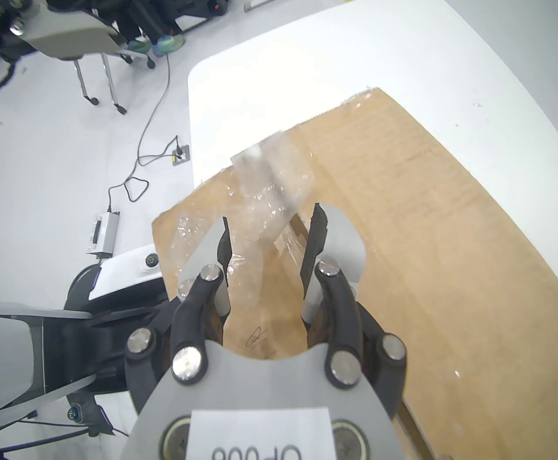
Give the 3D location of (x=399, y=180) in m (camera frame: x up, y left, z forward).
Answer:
(0.031, -0.091, 0.139)

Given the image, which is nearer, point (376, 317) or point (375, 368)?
point (375, 368)

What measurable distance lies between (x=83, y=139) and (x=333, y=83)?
2011 mm

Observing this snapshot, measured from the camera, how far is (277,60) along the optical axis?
1.390ft

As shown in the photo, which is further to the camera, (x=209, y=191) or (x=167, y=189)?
(x=167, y=189)

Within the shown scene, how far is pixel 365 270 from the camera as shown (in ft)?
0.426

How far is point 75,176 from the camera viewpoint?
4.857ft

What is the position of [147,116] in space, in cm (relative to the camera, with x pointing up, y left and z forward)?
(76.6, 83.8, 142.7)

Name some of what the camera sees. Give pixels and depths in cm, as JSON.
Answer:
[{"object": "box", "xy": [414, 196], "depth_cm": 13.4}]

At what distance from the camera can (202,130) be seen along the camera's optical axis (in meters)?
0.432

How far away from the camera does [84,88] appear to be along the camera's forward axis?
168.7 cm

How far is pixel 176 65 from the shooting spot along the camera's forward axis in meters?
1.504

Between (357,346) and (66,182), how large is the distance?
2114 mm

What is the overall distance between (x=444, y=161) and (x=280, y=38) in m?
0.490

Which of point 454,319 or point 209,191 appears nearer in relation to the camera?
point 454,319

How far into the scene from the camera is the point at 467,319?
0.355 ft

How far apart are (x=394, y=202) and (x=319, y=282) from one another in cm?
9.6

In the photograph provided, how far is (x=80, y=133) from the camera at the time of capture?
1.604 metres
